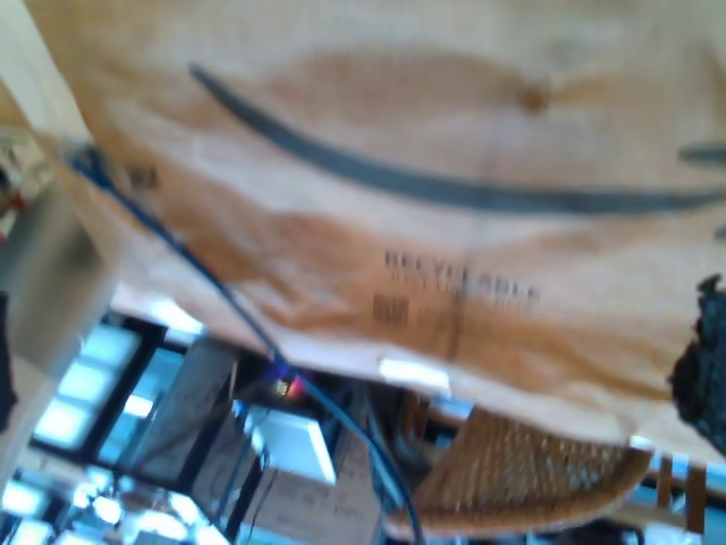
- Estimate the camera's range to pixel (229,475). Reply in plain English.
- The picture puts pixel (229,475) at a depth of 220 centimetres.
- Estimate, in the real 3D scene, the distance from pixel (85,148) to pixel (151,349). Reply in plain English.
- In the real scene, pixel (85,148) and pixel (151,349) are separated by 177 centimetres, point to point.
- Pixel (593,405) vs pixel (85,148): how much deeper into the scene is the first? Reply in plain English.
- Depth-wise, pixel (593,405) exceeds pixel (85,148) by 8 centimetres.
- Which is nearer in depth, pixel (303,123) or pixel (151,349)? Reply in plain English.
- In this photo, of pixel (303,123) and pixel (151,349), the one closer to the camera is pixel (303,123).
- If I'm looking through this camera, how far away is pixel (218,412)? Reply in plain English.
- Seen from the camera, pixel (218,412) lies at a depth of 198 centimetres.
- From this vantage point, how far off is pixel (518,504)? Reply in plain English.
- The estimated depth of pixel (518,504) from the camera is 121 centimetres.
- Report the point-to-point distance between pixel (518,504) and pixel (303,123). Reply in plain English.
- Measured in 3D, the distance from pixel (518,504) to pixel (303,123) is 104 centimetres.
